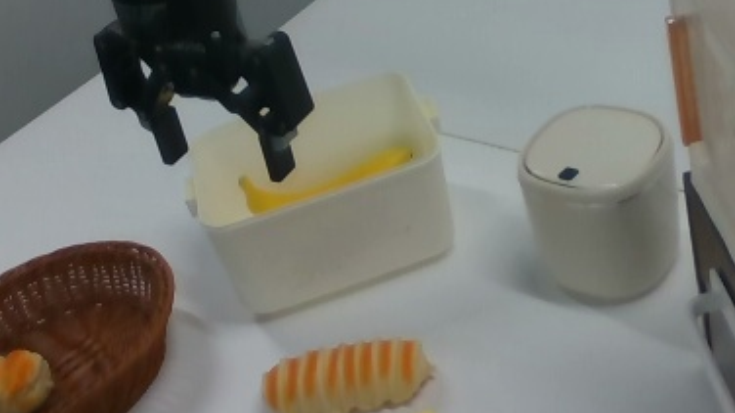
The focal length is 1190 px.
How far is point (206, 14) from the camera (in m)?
0.721
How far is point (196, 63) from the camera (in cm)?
74.6
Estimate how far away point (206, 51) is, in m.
0.743
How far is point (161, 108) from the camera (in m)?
0.813
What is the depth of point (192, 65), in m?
0.744
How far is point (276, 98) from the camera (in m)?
0.735
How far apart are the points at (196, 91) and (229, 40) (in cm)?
5.0
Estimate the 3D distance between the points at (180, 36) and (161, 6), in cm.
2.2
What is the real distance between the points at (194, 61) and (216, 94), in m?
0.025
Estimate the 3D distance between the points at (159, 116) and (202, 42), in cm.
9.5
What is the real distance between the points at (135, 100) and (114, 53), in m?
0.040
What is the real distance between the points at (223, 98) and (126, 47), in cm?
8.7
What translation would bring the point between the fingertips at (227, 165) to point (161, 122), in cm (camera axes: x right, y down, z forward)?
-4.6, -2.9, 0.0
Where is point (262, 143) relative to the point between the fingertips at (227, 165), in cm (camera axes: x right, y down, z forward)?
3.0, -1.6, -4.6
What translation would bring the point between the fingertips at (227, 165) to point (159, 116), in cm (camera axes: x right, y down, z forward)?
-4.7, -3.3, -0.1
